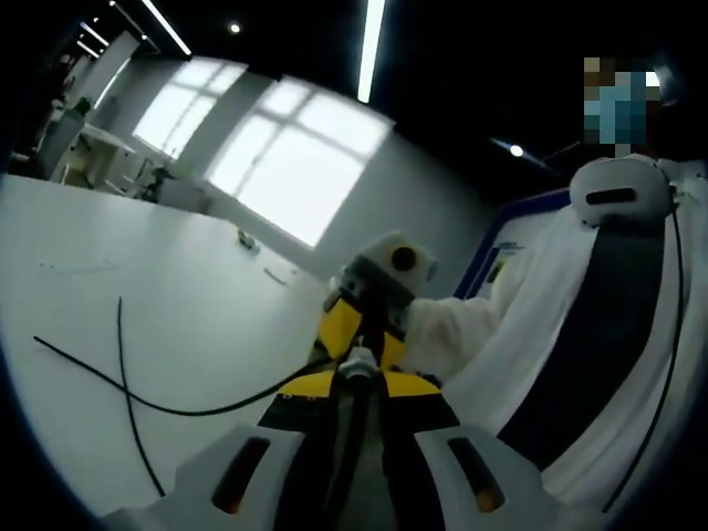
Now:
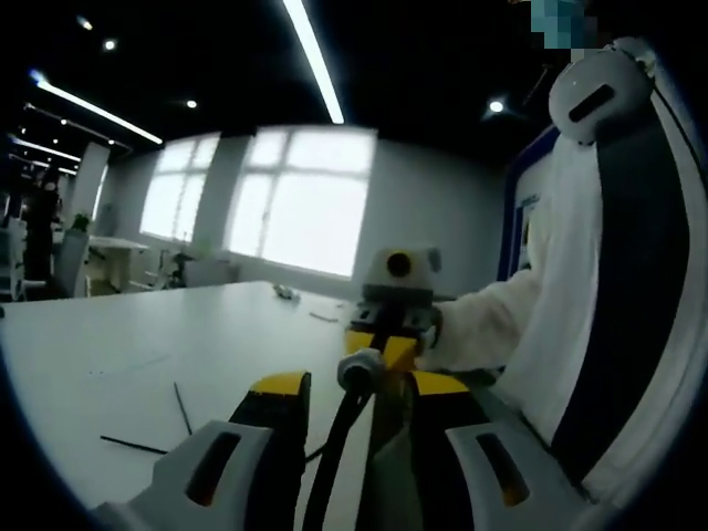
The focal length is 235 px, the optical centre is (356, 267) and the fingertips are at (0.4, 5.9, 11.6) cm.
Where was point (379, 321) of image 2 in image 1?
[362, 302]
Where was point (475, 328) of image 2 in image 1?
[424, 332]
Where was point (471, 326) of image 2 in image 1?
[422, 330]
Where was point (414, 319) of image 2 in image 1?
[396, 317]
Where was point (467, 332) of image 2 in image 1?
[417, 333]
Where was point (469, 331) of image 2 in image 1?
[419, 333]
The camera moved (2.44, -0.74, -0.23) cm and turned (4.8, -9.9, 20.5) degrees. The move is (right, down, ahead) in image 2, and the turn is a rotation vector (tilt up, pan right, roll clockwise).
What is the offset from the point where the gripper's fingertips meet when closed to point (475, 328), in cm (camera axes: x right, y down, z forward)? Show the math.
In image 1: (424, 332)
Lens distortion: too large to triangulate
Estimated depth ≈ 31.6 cm
Right of the camera ≈ 18.0 cm
Down from the camera ≈ 9.2 cm
Offset = (right, down, depth) - fingertips = (18.0, 9.2, 31.6) - (0.4, 5.9, 11.6) = (17.6, 3.3, 20.0) cm
Between the fingers? no
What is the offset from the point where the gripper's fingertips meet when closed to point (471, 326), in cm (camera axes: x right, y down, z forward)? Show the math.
In image 1: (422, 330)
Lens distortion: too large to triangulate
Estimated depth ≈ 31.6 cm
Right of the camera ≈ 17.4 cm
Down from the camera ≈ 9.0 cm
Offset = (right, down, depth) - fingertips = (17.4, 9.0, 31.6) - (0.4, 5.9, 11.6) = (17.0, 3.1, 20.0) cm
Between the fingers? no
